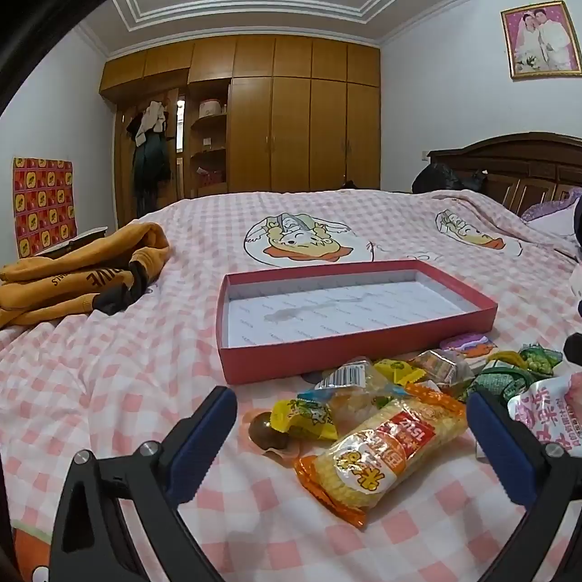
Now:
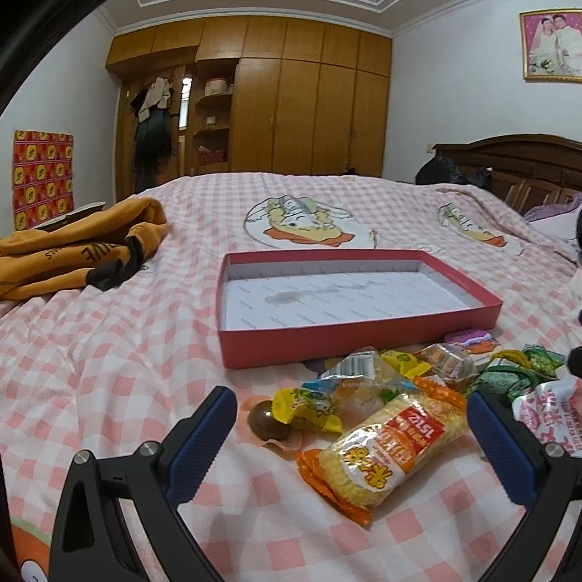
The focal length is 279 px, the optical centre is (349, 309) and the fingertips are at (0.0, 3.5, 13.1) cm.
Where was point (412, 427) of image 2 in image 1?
[403, 431]
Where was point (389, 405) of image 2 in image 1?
[381, 411]
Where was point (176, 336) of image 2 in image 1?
[180, 355]
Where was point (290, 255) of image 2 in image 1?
[289, 273]
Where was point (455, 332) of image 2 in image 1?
[451, 338]
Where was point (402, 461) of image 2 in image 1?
[394, 464]
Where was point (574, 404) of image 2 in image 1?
[570, 400]
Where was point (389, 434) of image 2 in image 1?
[380, 439]
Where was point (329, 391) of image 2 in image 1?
[323, 401]
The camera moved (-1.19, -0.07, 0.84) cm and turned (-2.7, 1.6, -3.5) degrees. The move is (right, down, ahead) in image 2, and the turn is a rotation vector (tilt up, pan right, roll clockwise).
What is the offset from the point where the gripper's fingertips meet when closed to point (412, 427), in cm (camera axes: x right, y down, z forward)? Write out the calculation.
Match in image 1: (403, 431)
Lens distortion: small
Without the rotation = (403, 431) rotated by (2.7, -1.6, 3.5) degrees = (387, 418)
Shift in x = 387 - 412 = -25 px
Pixels from centre = 387 - 349 = 38 px
Depth = (focal length · move right - pixels from centre · move ahead) / shift = (279 · (-1.19) - 38 · 0.84) / (-25) = (-332.01 - 31.92) / (-25) = -363.93 / (-25) = 14.6 cm
Right of the camera ≈ 3.6 cm
Down from the camera ≈ 6.7 cm
From the fingertips = (right, down, depth) - fingertips = (3.6, 6.7, 14.6) - (0.0, 3.5, 13.1) = (3.6, 3.2, 1.5) cm
Would closing now pinch that exact spot? no
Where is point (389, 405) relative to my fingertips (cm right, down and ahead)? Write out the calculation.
Match in image 1: (381, 411)
Lens distortion: small
Without the rotation = (381, 411) rotated by (2.7, -1.6, 3.5) degrees = (367, 398)
Shift in x = 367 - 389 = -22 px
Pixels from centre = 367 - 349 = 18 px
Depth = (focal length · move right - pixels from centre · move ahead) / shift = (279 · (-1.19) - 18 · 0.84) / (-22) = (-332.01 - 15.12) / (-22) = -347.13 / (-22) = 15.8 cm
Right of the camera ≈ 2.3 cm
Down from the camera ≈ 5.7 cm
From the fingertips = (right, down, depth) - fingertips = (2.3, 5.7, 15.8) - (0.0, 3.5, 13.1) = (2.3, 2.2, 2.7) cm
Would closing now pinch that exact spot? no
